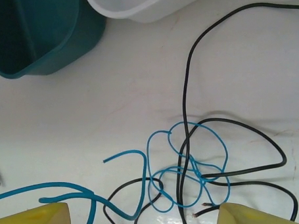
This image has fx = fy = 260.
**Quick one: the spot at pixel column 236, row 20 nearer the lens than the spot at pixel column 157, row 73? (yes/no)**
Yes

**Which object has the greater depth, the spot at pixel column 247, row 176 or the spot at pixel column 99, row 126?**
The spot at pixel column 99, row 126

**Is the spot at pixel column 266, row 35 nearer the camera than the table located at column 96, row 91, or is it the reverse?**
The spot at pixel column 266, row 35

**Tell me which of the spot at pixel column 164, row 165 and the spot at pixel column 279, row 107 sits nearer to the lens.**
The spot at pixel column 279, row 107

